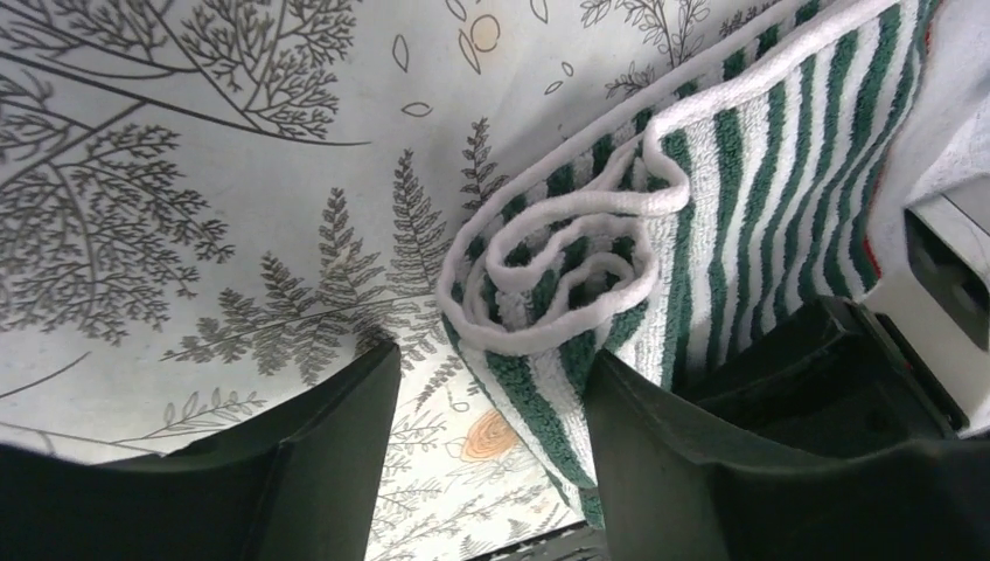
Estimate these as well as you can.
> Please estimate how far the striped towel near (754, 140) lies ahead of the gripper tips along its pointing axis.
48 millimeters.
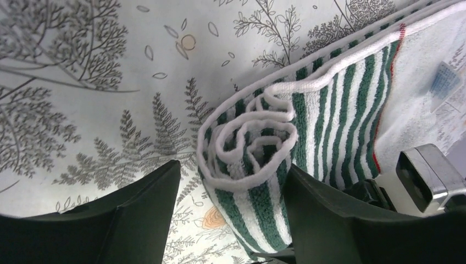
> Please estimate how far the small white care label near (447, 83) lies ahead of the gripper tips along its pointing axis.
90 millimeters.
